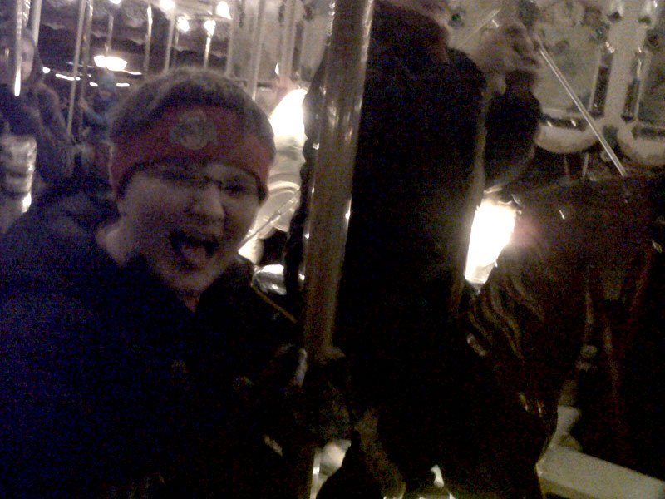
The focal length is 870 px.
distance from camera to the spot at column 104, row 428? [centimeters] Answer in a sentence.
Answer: The depth of the spot at column 104, row 428 is 103 cm.
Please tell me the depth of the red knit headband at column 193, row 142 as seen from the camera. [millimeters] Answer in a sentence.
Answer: Measured from the camera, the red knit headband at column 193, row 142 is 1022 mm away.
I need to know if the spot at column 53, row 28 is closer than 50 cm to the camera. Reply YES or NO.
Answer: NO
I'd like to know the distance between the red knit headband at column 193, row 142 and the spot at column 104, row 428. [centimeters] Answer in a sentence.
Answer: The 3D distance between the red knit headband at column 193, row 142 and the spot at column 104, row 428 comes to 36 cm.
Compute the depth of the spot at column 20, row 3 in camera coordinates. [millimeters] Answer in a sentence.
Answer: The spot at column 20, row 3 lies at roughly 1081 mm from the camera.
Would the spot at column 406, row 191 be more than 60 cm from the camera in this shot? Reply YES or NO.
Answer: YES
